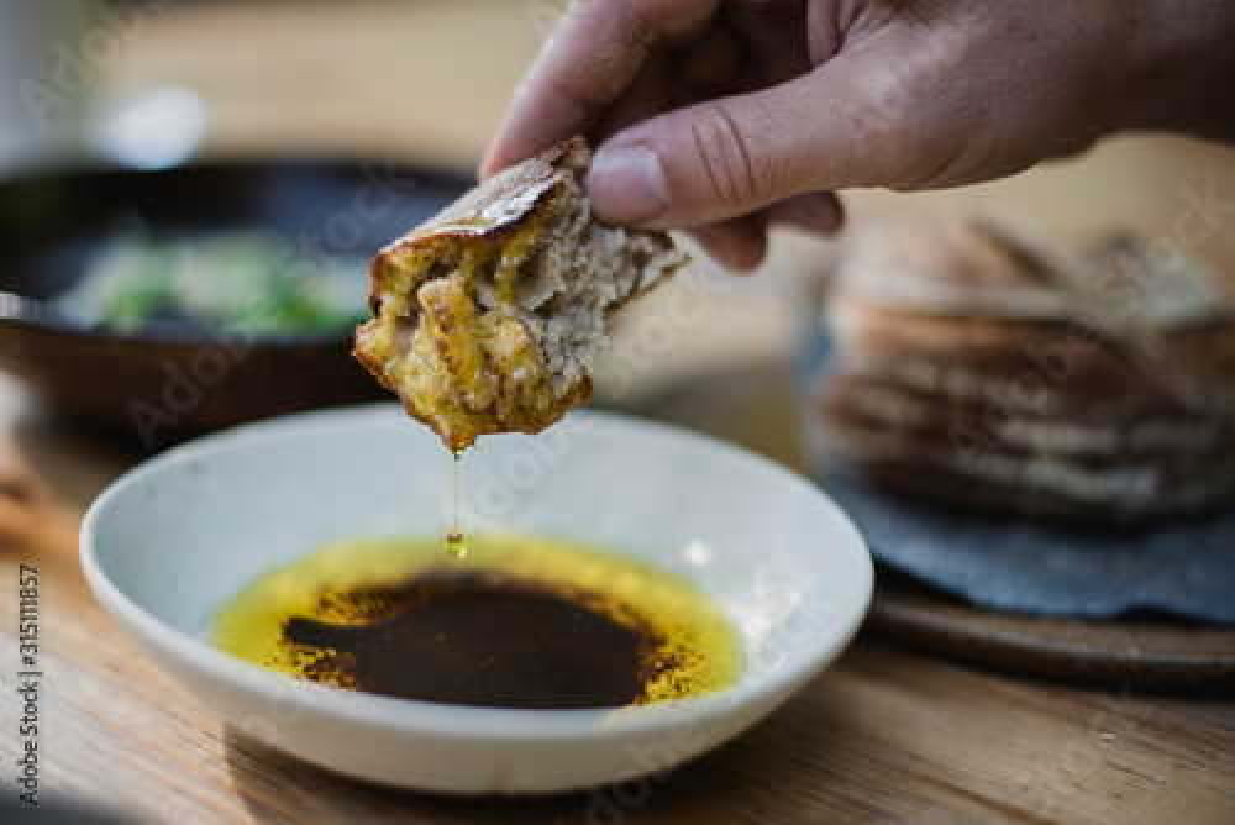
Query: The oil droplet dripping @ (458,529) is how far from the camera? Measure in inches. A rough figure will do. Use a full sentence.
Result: Relative to the camera, the oil droplet dripping @ (458,529) sits at a depth of 15 in.
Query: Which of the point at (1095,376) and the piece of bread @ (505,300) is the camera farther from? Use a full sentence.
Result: Ranking the point at (1095,376) and the piece of bread @ (505,300) by depth, the farther comes out as the point at (1095,376).
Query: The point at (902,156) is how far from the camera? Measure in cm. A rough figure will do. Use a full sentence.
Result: The point at (902,156) is at a depth of 36 cm.
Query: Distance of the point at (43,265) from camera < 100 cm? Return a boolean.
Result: True
